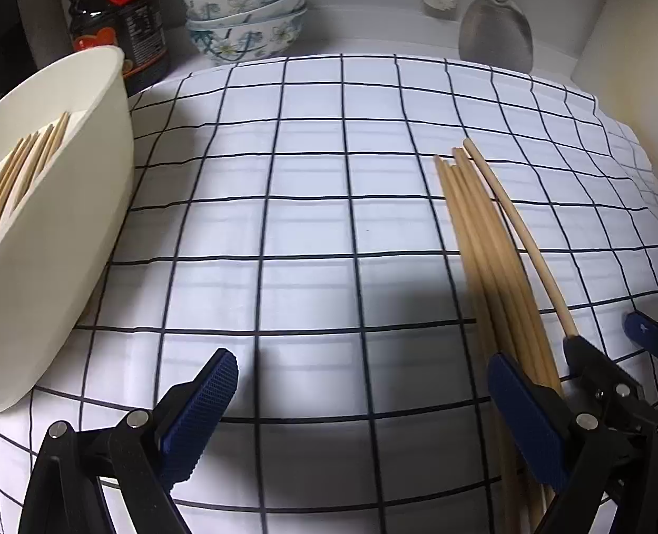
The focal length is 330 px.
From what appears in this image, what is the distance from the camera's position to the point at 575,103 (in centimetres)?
23.5

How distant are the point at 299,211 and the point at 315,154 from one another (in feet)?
0.157

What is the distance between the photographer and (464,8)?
0.880ft

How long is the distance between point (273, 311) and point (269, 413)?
4.6 cm

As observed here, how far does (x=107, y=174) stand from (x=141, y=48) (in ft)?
0.671

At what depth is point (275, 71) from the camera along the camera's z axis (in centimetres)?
22.8

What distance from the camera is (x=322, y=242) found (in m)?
0.165

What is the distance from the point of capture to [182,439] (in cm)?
7.1

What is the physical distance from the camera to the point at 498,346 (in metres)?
0.135

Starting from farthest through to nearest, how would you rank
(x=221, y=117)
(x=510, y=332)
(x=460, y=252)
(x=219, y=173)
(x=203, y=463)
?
(x=221, y=117), (x=219, y=173), (x=460, y=252), (x=510, y=332), (x=203, y=463)

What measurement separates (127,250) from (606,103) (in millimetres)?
545

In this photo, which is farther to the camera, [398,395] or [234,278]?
[234,278]

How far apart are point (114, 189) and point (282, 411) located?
0.138 meters

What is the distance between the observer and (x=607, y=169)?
21.0 cm

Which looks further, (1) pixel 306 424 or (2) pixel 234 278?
(2) pixel 234 278

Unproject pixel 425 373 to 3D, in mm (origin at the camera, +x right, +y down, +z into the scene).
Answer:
(41, 47, 131)

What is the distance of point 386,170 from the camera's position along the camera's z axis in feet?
0.630

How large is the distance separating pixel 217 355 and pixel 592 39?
56.3 cm

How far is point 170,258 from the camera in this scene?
15.8cm

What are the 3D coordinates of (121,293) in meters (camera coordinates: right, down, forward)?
(-0.111, 0.014, 0.147)

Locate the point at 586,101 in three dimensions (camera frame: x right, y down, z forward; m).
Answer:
(0.274, -0.182, 0.233)

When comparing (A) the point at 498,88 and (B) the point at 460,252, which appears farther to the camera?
(A) the point at 498,88

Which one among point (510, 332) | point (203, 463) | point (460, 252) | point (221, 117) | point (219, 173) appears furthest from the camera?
point (221, 117)
